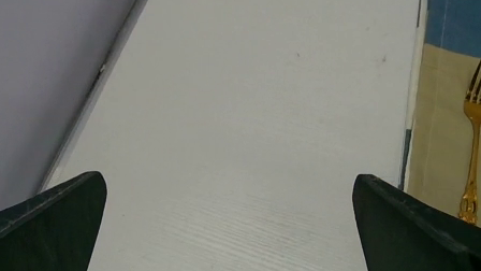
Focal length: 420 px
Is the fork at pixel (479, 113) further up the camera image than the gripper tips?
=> yes
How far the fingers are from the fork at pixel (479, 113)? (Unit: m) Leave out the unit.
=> 0.379
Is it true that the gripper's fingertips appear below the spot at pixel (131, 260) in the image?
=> no
